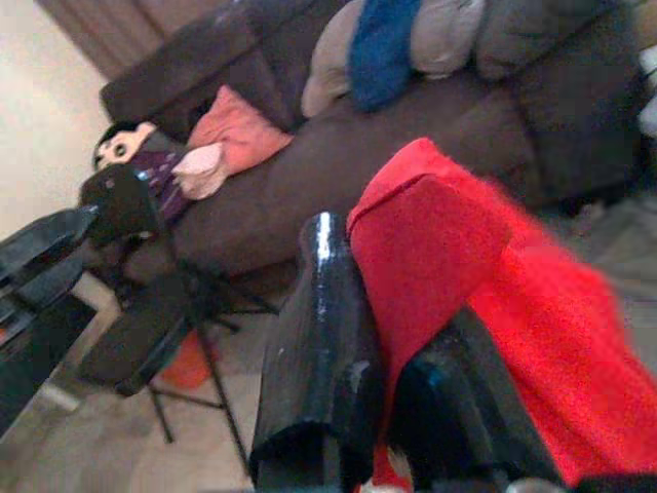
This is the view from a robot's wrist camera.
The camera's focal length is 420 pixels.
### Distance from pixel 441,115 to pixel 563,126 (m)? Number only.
0.255

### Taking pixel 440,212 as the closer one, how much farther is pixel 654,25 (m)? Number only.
0.767

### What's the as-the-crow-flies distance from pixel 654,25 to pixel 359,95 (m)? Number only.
0.612

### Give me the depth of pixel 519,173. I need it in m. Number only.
0.963

